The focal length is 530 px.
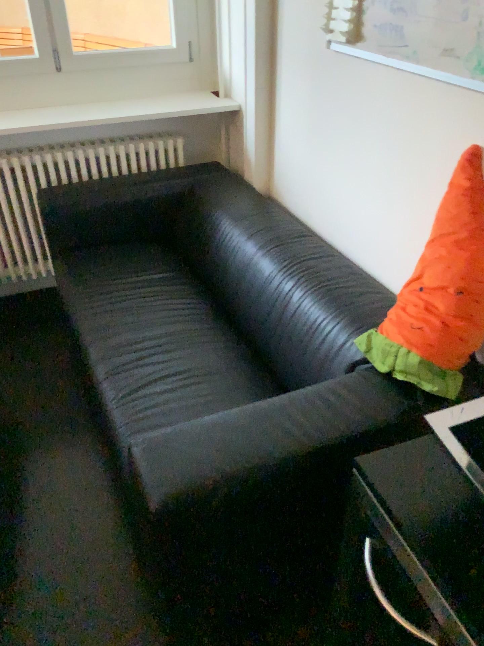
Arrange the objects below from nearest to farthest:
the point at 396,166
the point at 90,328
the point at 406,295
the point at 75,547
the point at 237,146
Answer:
the point at 406,295, the point at 396,166, the point at 75,547, the point at 90,328, the point at 237,146

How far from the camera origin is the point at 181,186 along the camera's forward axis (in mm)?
2389

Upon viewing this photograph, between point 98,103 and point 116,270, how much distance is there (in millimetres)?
870

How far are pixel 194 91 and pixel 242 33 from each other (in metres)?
0.58

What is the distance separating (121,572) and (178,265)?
120cm

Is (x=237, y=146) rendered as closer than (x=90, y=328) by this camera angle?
No

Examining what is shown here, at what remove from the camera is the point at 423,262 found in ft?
4.13

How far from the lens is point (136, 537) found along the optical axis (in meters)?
1.43

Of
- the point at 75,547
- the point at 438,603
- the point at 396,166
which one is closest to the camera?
the point at 438,603

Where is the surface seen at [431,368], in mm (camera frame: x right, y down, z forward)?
(414, 114, 1162)

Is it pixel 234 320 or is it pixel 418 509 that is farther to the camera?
pixel 234 320

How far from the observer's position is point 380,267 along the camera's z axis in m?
1.63

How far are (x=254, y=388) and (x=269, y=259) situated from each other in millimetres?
453

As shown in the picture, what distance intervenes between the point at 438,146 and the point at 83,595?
151cm

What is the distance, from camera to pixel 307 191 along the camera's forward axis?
2010mm

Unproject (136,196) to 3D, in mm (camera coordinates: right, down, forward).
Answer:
(-457, -519, 2326)

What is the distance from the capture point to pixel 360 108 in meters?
1.57

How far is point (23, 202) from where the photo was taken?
252 cm

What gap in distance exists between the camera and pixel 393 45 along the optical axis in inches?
53.3

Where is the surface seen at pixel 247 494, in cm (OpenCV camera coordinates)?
(1, 35, 105)

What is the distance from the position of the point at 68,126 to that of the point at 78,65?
0.38 meters

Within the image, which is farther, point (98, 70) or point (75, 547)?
point (98, 70)

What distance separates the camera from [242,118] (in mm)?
2354
